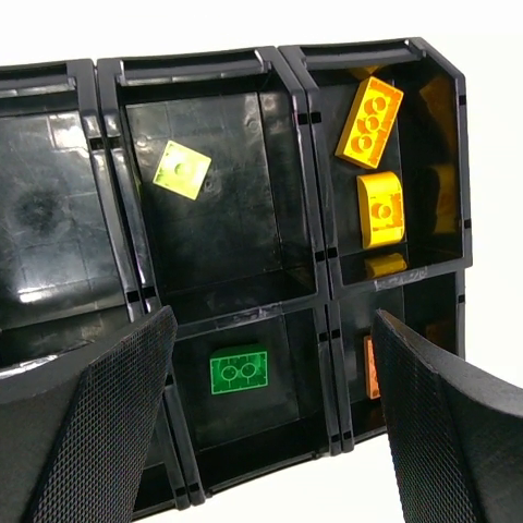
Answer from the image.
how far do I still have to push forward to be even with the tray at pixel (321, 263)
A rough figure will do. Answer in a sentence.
Along where the gripper points, the separation between its tips and the tray is 10 cm.
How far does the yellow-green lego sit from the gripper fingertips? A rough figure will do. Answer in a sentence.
The straight-line distance between the gripper tips and the yellow-green lego is 19 cm.
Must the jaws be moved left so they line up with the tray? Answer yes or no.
no
